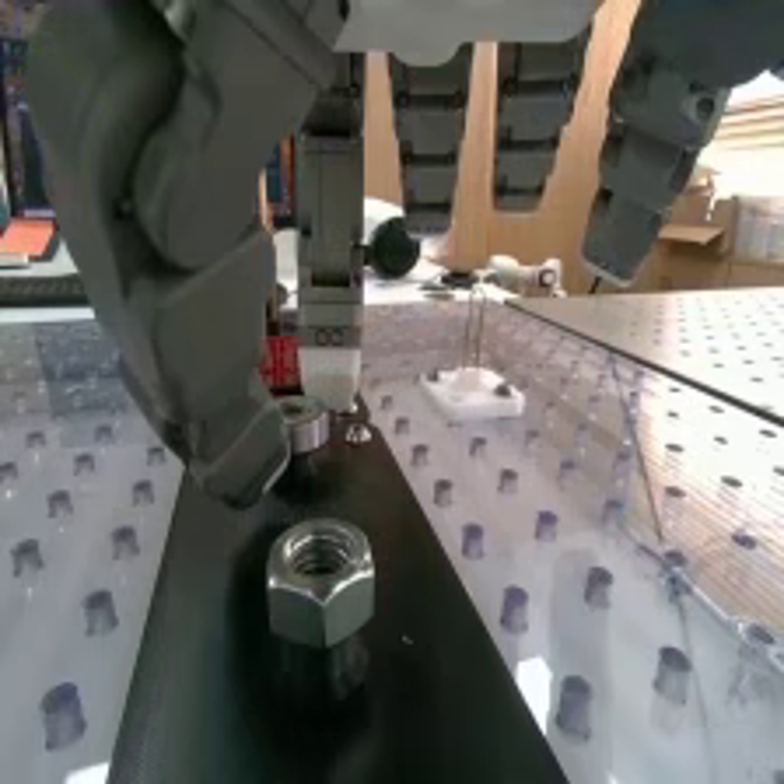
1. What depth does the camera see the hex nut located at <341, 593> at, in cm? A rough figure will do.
about 8 cm
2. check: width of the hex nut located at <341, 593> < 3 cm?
yes
